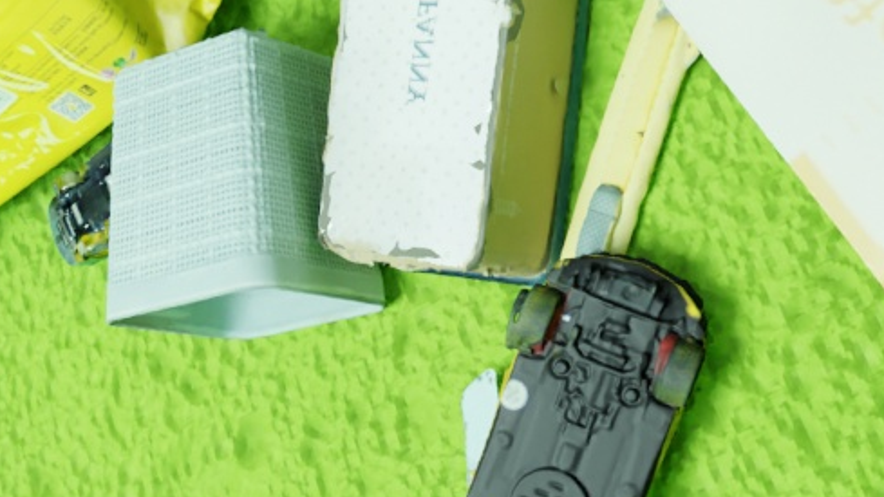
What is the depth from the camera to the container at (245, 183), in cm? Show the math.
Edge pixels: (245, 30), (245, 337)
True span parallel to the image plane ≈ 12.9 cm
Span in pixels = 337 - 30 = 307 px
Focal length ≈ 1660 px
Distance from the camera = focal length * true span / span in pixels = 1660 * 12.9 / 307 = 69.8 cm
